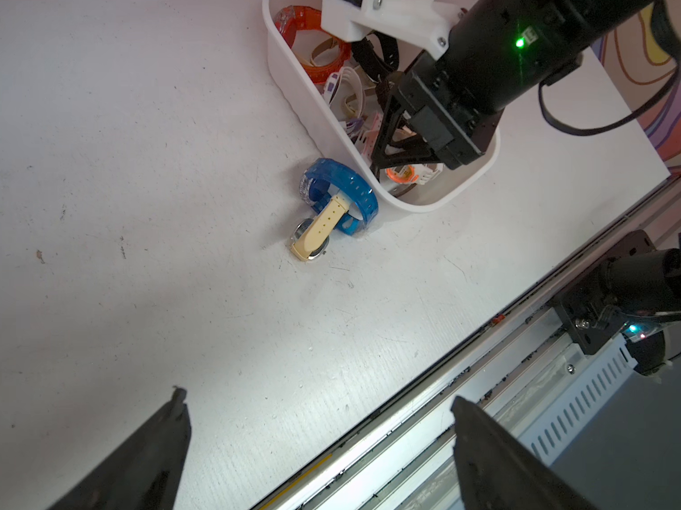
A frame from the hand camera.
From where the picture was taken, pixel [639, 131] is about fifty-one centimetres away.
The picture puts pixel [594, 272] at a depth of thirty-nine centimetres.
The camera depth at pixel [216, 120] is twenty-eight centimetres.
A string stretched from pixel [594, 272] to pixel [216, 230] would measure forty-four centimetres.
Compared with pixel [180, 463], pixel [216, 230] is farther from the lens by seventeen centimetres.
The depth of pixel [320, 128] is twenty-eight centimetres.
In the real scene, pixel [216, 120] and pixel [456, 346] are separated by thirty-two centimetres, point to point.
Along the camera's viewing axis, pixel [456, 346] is thirty-two centimetres out.
